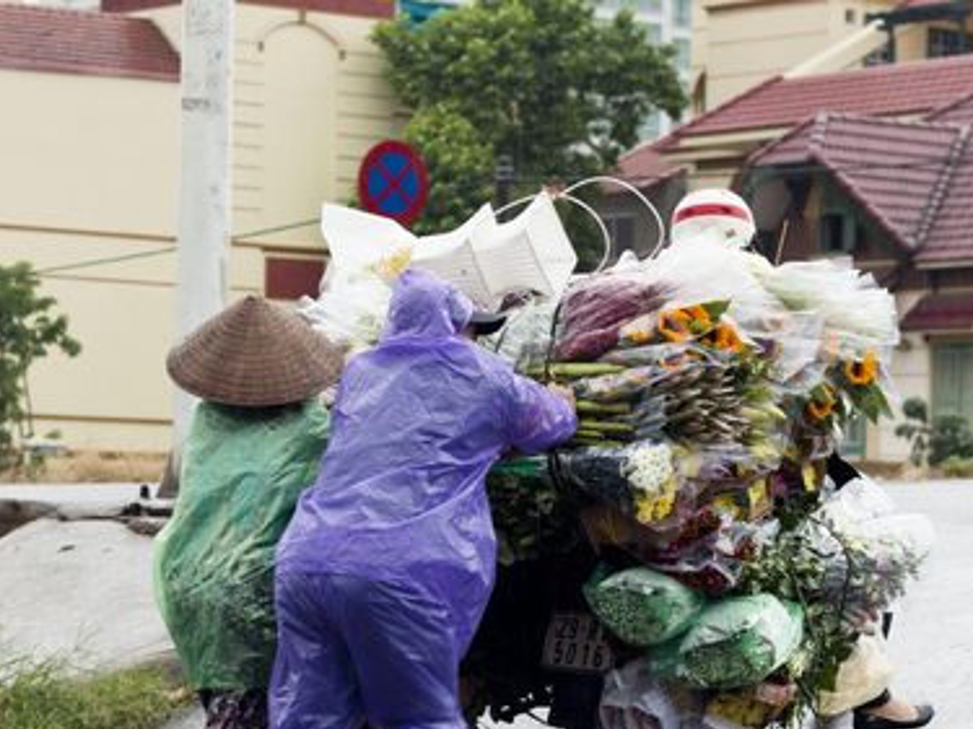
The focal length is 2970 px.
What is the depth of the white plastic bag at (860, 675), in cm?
1024.2
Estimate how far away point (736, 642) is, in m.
9.070
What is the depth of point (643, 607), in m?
9.008
